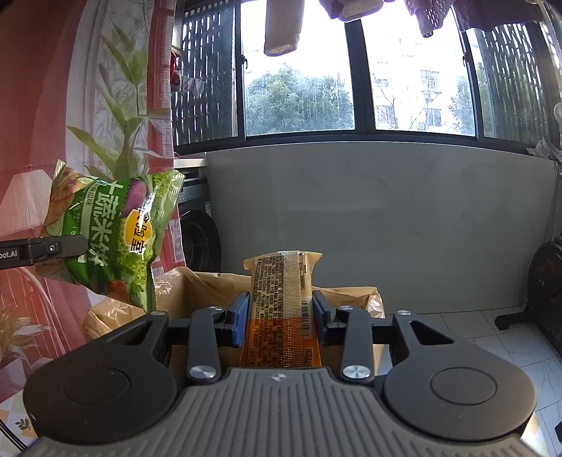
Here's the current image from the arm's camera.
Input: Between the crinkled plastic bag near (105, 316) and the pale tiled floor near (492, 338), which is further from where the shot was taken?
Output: The pale tiled floor lies farther out.
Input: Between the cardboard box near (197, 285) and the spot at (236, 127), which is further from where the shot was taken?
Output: The spot at (236, 127) lies farther out.
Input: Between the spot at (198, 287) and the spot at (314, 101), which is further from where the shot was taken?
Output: The spot at (314, 101) lies farther out.
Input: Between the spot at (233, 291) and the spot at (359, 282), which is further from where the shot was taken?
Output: The spot at (359, 282) lies farther out.
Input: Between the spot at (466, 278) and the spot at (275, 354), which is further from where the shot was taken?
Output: The spot at (466, 278) lies farther out.
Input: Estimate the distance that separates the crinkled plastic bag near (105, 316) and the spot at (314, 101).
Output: ~145.9 centimetres
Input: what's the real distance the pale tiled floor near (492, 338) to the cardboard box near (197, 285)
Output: 147.9 centimetres or so.
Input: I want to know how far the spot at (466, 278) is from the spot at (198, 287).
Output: roughly 149.6 centimetres
